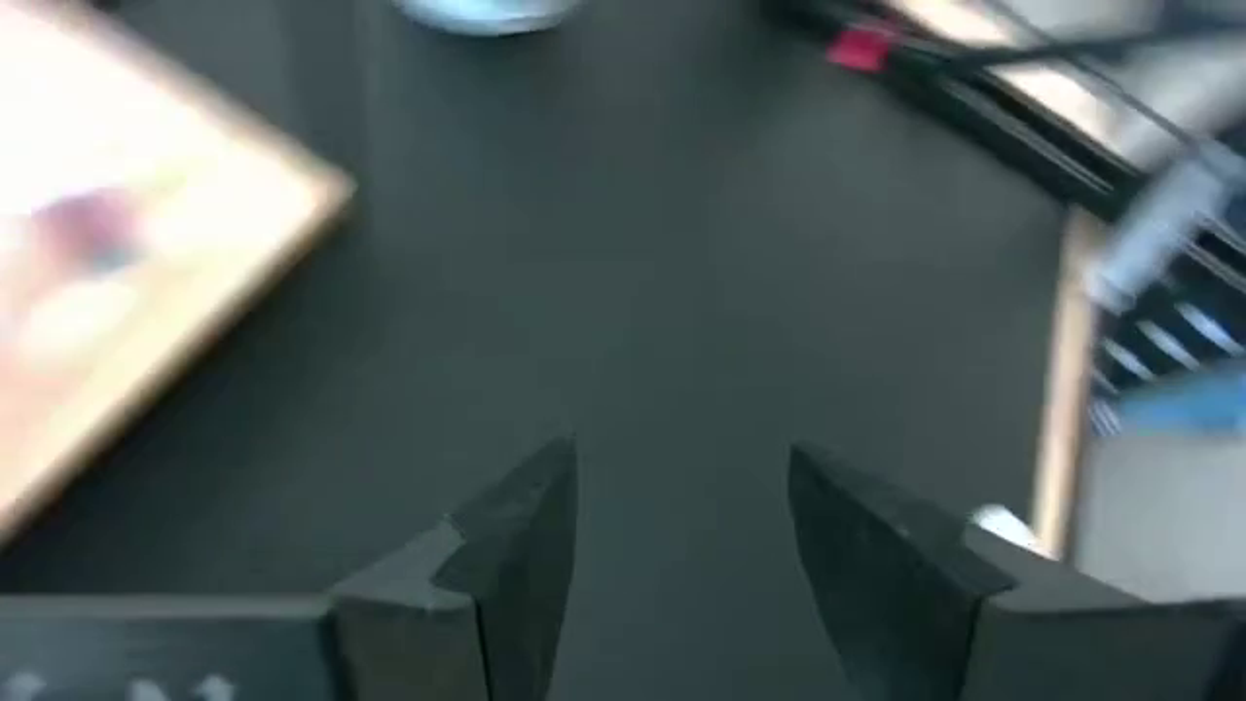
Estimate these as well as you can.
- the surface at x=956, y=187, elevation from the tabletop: 0.0 centimeters.
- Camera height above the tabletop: 34.9 centimeters.
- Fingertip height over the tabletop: 24.8 centimeters.
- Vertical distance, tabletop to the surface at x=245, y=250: 4.5 centimeters.
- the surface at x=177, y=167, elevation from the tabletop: 4.5 centimeters.
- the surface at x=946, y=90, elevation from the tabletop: 1.6 centimeters.
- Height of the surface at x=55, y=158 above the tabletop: 4.6 centimeters.
